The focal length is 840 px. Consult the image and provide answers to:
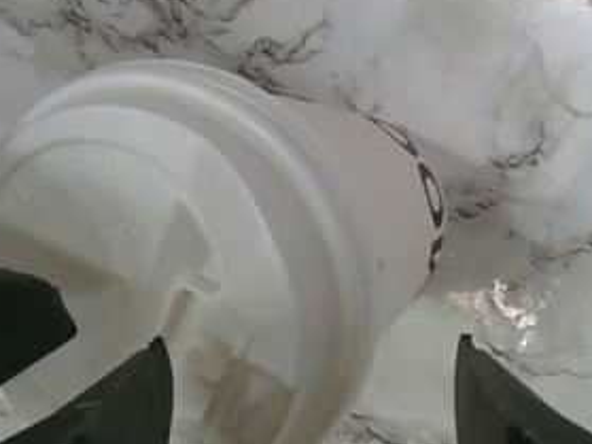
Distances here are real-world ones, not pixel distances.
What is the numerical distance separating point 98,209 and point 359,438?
0.513 ft

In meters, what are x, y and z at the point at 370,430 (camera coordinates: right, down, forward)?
(0.025, 0.071, 0.280)

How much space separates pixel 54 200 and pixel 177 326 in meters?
0.04

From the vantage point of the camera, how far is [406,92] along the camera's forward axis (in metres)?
0.26

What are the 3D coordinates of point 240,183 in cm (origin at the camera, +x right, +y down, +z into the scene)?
(-1.0, -0.7, 14.9)

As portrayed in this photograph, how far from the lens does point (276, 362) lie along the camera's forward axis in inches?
5.96

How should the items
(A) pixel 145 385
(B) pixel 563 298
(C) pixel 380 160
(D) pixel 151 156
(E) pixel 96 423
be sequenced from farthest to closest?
(B) pixel 563 298, (C) pixel 380 160, (D) pixel 151 156, (A) pixel 145 385, (E) pixel 96 423

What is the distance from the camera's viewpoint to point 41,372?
0.17 m

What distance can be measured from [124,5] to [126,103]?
6.18 inches

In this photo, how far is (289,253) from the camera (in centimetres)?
15.0

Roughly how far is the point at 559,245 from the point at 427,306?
46 millimetres

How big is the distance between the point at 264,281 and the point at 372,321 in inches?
1.34

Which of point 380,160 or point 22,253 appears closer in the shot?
point 22,253

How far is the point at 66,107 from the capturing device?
0.16 meters

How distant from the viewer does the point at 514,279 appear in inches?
9.92

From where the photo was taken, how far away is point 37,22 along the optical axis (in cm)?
32.0

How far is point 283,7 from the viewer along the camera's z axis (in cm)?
27.5

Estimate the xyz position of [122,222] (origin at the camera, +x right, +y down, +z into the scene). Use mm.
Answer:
(-32, 0, 158)

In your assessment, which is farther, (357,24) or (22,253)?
(357,24)

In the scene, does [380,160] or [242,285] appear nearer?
[242,285]

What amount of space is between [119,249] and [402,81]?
0.427ft

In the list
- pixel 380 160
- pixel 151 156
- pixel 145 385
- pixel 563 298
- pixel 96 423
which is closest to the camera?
pixel 96 423

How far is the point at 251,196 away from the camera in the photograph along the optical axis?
0.488 feet
